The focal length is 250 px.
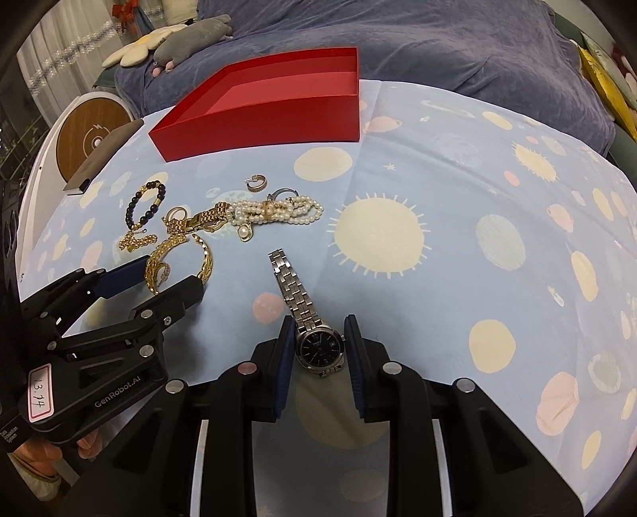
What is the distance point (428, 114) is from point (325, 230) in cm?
20.1

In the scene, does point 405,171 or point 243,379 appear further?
point 405,171

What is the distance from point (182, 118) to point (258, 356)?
332mm

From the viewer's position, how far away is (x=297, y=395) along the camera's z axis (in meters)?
0.115

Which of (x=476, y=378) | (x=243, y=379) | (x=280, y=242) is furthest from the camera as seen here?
(x=280, y=242)

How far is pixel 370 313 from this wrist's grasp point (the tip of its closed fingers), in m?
0.029

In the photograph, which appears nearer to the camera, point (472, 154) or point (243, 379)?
point (243, 379)

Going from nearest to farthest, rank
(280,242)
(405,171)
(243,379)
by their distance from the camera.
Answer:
(243,379)
(280,242)
(405,171)

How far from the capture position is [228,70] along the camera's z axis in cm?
32.9

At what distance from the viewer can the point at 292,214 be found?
170 millimetres

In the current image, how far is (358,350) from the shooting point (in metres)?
0.087

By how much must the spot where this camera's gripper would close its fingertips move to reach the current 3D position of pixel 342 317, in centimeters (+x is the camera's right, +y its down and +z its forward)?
(1.3, -0.3, 0.6)

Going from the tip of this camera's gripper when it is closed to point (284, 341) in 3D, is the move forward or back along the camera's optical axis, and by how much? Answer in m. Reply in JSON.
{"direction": "back", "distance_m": 0.034}

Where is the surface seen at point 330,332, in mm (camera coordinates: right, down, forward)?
(6, 35, 112)

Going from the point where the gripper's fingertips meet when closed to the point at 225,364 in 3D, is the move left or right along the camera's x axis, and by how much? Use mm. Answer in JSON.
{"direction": "left", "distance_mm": 56}

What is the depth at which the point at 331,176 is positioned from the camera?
192 mm

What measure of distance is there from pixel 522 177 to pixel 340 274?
0.212m

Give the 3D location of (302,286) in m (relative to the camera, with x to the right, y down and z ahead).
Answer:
(-0.009, 0.016, 0.140)

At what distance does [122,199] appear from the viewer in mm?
234

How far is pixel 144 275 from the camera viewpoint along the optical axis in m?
0.161

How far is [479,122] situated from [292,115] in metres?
0.230

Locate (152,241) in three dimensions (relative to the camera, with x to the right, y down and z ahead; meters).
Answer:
(-0.150, -0.015, 0.186)

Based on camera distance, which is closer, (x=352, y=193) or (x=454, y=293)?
(x=454, y=293)

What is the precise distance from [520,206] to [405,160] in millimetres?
114

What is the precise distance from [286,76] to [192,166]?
0.828 feet

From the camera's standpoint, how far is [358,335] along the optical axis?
9.8cm

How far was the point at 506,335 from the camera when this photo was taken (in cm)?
11.2
